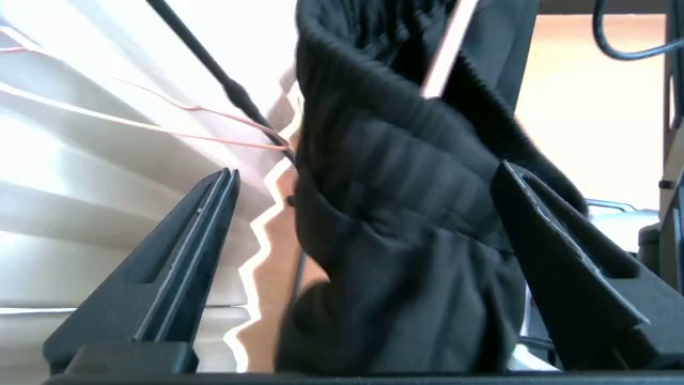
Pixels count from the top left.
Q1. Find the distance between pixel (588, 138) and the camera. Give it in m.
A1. 1.282

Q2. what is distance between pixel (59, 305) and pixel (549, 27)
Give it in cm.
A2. 186.7

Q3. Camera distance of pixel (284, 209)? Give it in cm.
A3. 148.0

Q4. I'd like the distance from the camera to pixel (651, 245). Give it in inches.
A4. 17.2

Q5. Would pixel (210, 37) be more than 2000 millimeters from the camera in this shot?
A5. no

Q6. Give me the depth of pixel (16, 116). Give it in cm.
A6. 58.0

